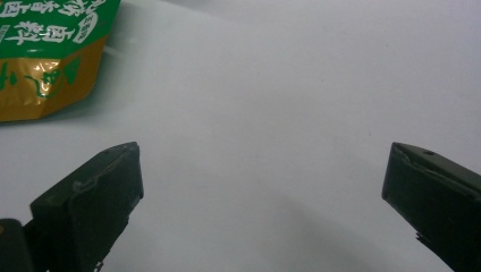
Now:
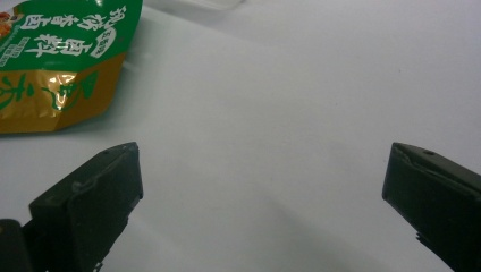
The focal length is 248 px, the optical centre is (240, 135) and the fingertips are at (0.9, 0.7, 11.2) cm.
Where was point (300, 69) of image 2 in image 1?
[289, 50]
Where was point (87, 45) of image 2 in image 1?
[69, 31]
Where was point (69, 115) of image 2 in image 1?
[54, 101]
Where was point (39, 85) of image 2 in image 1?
[21, 73]
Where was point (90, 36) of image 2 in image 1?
[72, 22]
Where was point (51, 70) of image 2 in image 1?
[34, 58]
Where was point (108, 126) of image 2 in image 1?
[93, 112]
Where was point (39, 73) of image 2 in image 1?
[21, 61]
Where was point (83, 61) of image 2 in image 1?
[65, 48]
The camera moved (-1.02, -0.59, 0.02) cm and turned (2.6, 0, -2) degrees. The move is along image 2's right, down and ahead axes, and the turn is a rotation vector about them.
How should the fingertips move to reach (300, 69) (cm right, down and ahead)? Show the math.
In image 1: (289, 50)
Lens distortion: small
Corrected for the turn = (289, 50) rotated by (-2.6, 0, 2) degrees = (291, 64)
Parallax in x = 291 - 300 = -9 px, too small to triangulate
Estimated depth: about 21.4 cm
Right of the camera = (x - centre x) * depth / focal length = (300 - 240) * 21.4 / 248 = 5.2 cm
Down from the camera = (y - centre y) * depth / focal length = (69 - 135) * 21.4 / 248 = -5.7 cm
Offset = (right, down, depth) - fingertips = (5.2, -5.7, 21.4) - (0.9, 0.7, 11.2) = (4.3, -6.4, 10.2) cm
Between the fingers? no
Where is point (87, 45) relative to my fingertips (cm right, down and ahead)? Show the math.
In image 1: (69, 31)
Lens distortion: small, but the point shifts too little to triangulate reliably
Estimated depth: about 22.1 cm
Right of the camera: about -13.8 cm
Down from the camera: about -8.2 cm
Offset = (right, down, depth) - fingertips = (-13.8, -8.2, 22.1) - (0.9, 0.7, 11.2) = (-14.7, -8.9, 10.9) cm
Between the fingers? no
